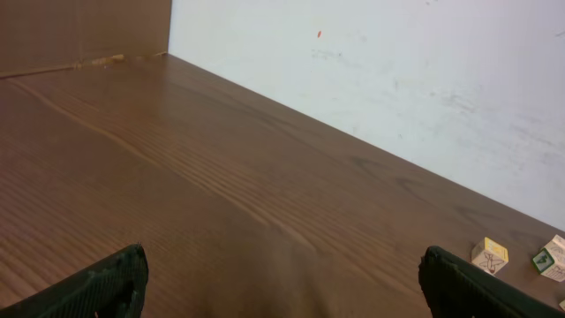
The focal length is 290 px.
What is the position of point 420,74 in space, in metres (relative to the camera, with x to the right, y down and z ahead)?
(0.249, -0.155, 0.522)

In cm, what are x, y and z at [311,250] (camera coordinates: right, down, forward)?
(3.0, 10.3, 32.5)

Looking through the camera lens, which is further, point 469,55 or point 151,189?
point 469,55

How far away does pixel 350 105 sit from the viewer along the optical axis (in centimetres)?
59.3

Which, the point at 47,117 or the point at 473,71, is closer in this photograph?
the point at 47,117

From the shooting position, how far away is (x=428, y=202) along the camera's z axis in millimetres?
481

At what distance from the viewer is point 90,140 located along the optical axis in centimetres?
37.1

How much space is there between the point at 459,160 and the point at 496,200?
0.365 ft

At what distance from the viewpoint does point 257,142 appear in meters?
0.485

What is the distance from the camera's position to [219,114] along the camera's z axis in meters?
0.527

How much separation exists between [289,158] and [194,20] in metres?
0.420

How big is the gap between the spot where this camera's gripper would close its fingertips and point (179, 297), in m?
0.191

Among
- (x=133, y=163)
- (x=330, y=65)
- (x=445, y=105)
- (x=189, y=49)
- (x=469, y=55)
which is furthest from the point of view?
(x=189, y=49)

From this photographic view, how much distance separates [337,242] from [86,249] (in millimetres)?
258

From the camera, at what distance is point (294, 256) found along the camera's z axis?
31.2 centimetres

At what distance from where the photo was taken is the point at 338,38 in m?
0.552

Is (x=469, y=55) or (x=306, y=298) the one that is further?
(x=469, y=55)

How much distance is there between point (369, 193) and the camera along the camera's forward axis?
453 millimetres

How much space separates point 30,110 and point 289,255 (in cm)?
39.6

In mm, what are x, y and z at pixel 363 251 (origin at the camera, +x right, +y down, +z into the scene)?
(95, 111, 347)

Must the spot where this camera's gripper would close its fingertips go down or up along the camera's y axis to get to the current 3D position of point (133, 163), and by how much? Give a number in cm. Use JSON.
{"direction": "up", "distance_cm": 2.8}

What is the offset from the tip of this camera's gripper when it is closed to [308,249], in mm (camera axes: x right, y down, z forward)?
(28, 68, 229)

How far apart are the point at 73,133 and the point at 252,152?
0.795ft

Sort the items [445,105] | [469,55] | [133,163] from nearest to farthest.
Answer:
[133,163] → [469,55] → [445,105]

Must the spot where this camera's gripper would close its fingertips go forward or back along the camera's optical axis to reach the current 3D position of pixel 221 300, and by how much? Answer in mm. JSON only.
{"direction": "forward", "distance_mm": 155}

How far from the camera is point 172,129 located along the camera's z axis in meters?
0.446

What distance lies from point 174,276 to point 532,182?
622 mm
